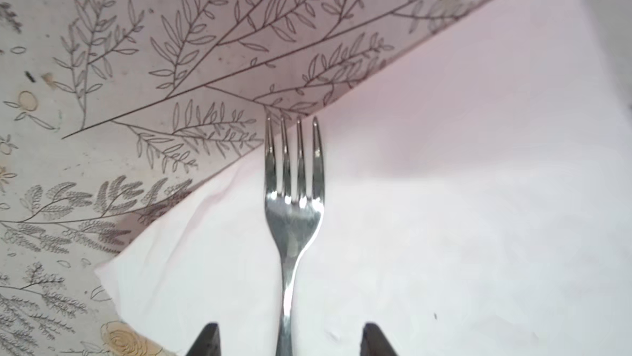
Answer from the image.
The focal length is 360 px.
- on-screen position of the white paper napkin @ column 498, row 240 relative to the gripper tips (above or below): above
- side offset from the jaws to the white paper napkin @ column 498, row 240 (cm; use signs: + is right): +7
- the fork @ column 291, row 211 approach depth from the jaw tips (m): 0.05
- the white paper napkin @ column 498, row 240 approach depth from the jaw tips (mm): 36
